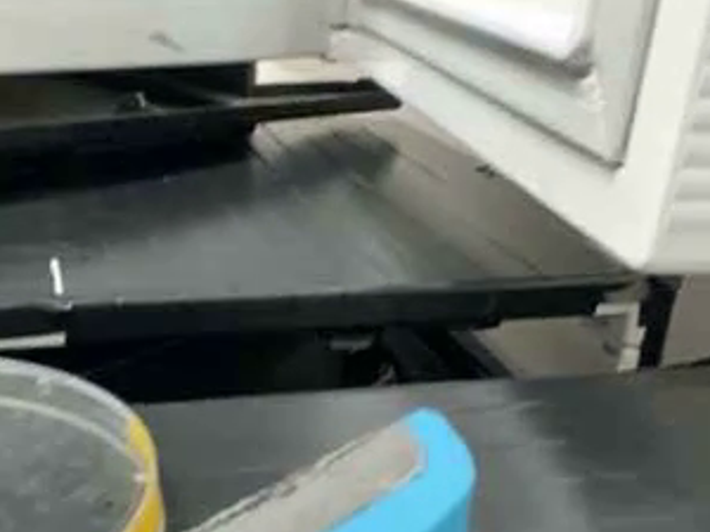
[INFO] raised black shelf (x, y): [299, 244]
